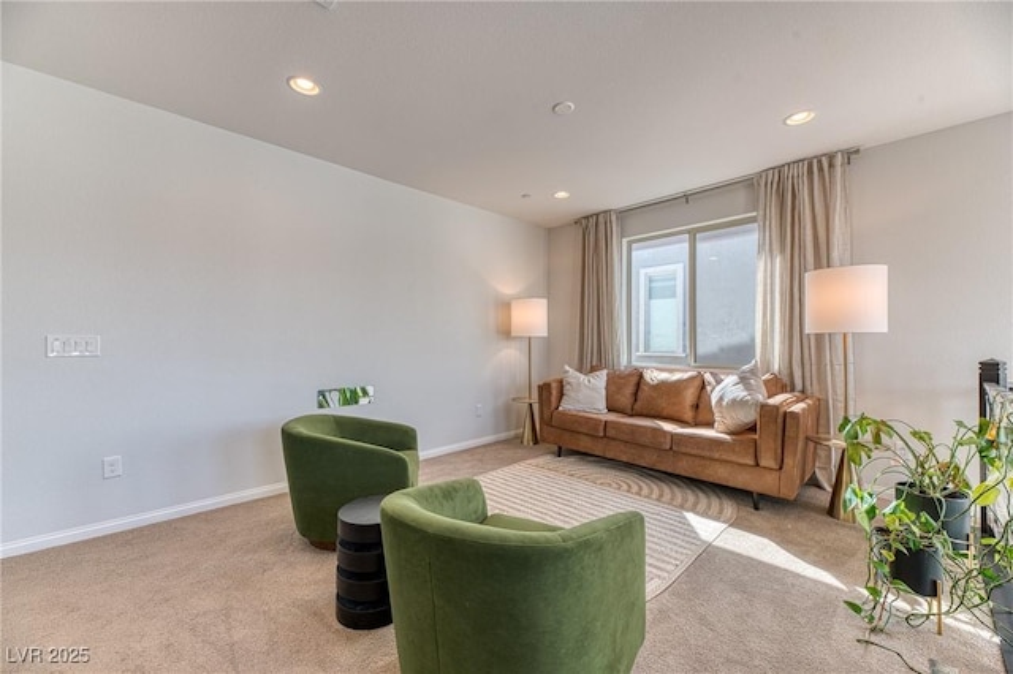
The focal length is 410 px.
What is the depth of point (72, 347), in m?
2.332
